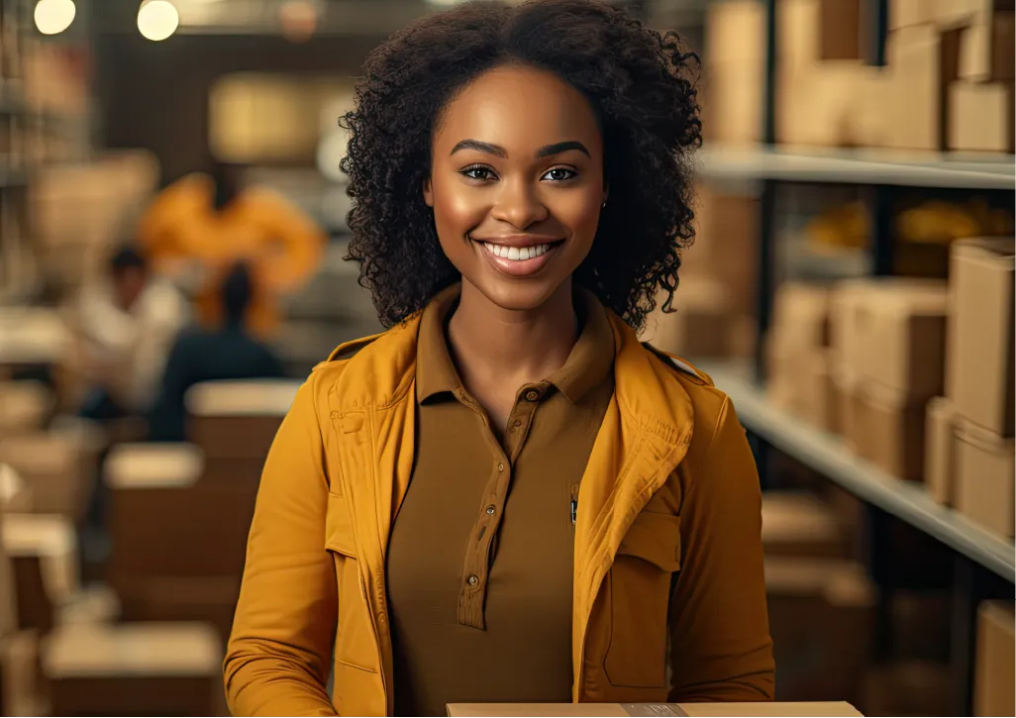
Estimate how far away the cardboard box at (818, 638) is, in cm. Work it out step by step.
Edges: (818, 558), (818, 700)
True size ~ 36.8 cm
Size in pixels = 700 - 558 = 142 px
Focal length ~ 1300 px
Depth = focal length * true size / size in pixels = 1300 * 36.8 / 142 = 336.9 cm
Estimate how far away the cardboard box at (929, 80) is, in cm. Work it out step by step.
Edges: (926, 24), (919, 149)
True size ~ 26.7 cm
Size in pixels = sqrt((926 - 919)**2 + (149 - 24)**2) = 125 px
Depth = focal length * true size / size in pixels = 1300 * 26.7 / 125 = 277.7 cm
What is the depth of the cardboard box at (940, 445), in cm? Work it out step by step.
Edges: (941, 397), (939, 503)
True size ~ 21.1 cm
Size in pixels = sqrt((941 - 939)**2 + (503 - 397)**2) = 106 px
Depth = focal length * true size / size in pixels = 1300 * 21.1 / 106 = 258.8 cm
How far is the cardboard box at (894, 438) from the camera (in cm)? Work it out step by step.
Edges: (866, 383), (921, 480)
True size ~ 23.9 cm
Size in pixels = sqrt((921 - 866)**2 + (480 - 383)**2) = 112 px
Depth = focal length * true size / size in pixels = 1300 * 23.9 / 112 = 277.4 cm
